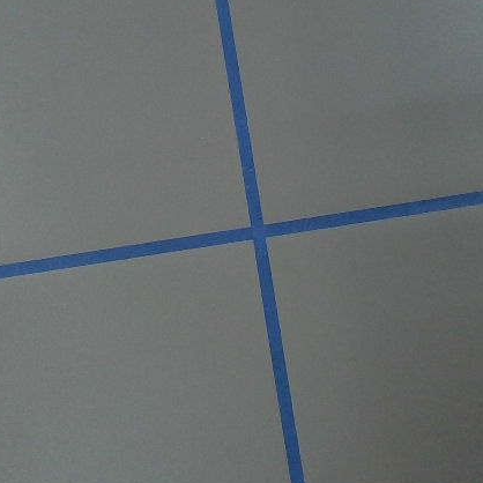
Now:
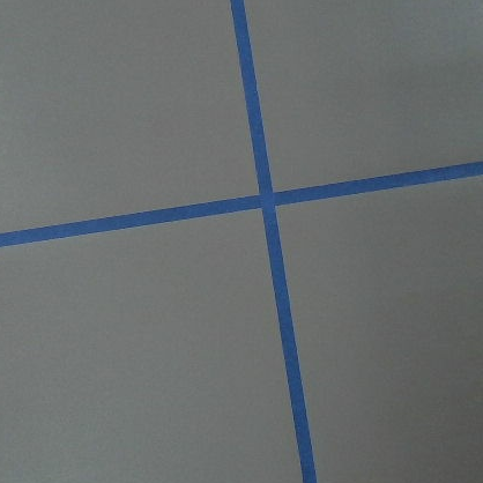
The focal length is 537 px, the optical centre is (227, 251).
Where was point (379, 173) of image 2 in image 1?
[366, 206]
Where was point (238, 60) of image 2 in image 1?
[229, 97]
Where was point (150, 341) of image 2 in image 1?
[145, 369]
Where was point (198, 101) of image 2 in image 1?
[191, 136]
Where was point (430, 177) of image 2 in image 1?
[415, 209]
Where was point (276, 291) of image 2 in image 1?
[267, 320]
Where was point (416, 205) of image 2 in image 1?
[402, 236]
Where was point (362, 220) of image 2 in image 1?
[350, 251]
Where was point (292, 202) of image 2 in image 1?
[282, 234]
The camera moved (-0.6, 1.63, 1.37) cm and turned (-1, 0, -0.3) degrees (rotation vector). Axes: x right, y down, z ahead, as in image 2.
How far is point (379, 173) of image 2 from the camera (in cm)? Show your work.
Match in image 1: (366, 206)
Lens distortion: small
Without the rotation = (366, 206) rotated by (1, 0, 0.3) degrees = (366, 197)
Disparity in y = 197 - 173 = 24 px
Pixels from centre = 197 - 251 = -54 px
Depth = (focal length * move down - pixels from centre * move ahead) / disparity = (537 * 1.63 - (-54) * 1.37) / 24 = (875.31 - (-73.98)) / 24 = 949.29 / 24 = 39.6 cm
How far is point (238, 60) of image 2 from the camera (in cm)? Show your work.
Match in image 1: (229, 97)
Lens distortion: small
Without the rotation = (229, 97) rotated by (1, 0, 0.3) degrees = (230, 87)
Disparity in y = 87 - 60 = 27 px
Pixels from centre = 87 - 251 = -164 px
Depth = (focal length * move down - pixels from centre * move ahead) / disparity = (537 * 1.63 - (-164) * 1.37) / 27 = (875.31 - (-224.68)) / 27 = 1099.99 / 27 = 40.7 cm
